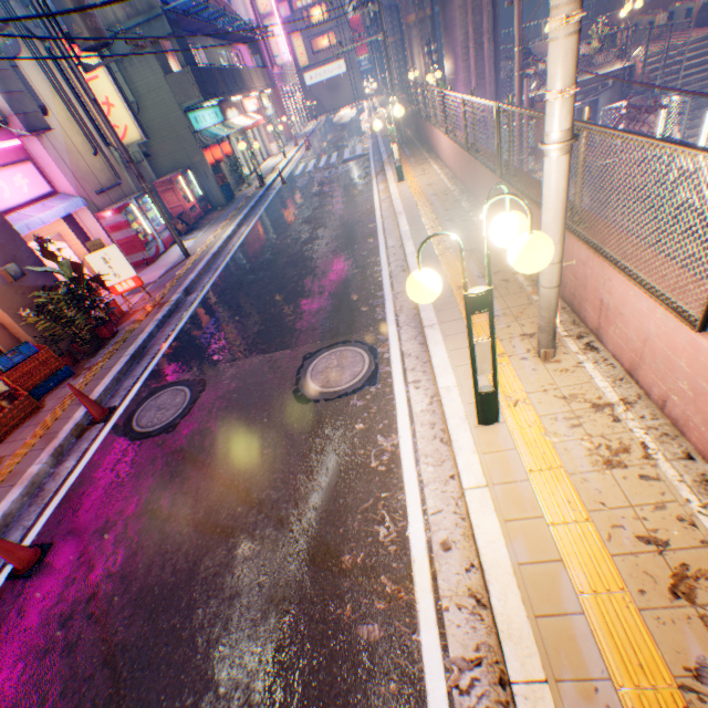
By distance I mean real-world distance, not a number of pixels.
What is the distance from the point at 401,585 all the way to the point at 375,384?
260 cm

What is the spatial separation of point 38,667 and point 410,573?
12.3ft

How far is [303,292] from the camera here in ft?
26.9

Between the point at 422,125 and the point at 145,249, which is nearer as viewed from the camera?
the point at 145,249

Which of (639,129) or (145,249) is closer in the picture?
(639,129)

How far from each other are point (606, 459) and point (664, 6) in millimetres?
41086

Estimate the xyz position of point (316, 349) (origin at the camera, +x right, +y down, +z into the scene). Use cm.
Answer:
(-66, -9, 628)

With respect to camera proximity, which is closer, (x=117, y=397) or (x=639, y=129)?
(x=117, y=397)

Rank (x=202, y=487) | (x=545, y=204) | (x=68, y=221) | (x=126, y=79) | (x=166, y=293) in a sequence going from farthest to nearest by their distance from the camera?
(x=126, y=79)
(x=68, y=221)
(x=166, y=293)
(x=202, y=487)
(x=545, y=204)

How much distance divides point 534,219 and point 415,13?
2686 centimetres

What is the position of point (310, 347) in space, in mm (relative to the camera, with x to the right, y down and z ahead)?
(-786, -109, 6367)

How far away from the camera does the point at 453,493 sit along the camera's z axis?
3.58 metres

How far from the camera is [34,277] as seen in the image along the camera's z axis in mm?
7961

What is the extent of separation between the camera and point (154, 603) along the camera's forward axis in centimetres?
360

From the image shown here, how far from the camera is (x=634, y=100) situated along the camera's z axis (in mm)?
16312

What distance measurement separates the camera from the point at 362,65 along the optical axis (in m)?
51.8

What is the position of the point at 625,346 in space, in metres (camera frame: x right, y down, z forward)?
(2.85, -0.08, 3.72)

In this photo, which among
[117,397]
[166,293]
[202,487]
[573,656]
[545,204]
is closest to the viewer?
[573,656]

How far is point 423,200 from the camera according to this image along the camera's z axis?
1011 cm

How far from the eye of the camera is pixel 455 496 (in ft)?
11.7

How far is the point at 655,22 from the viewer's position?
711 inches

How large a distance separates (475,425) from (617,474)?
129 cm

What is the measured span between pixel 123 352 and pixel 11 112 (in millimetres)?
7975
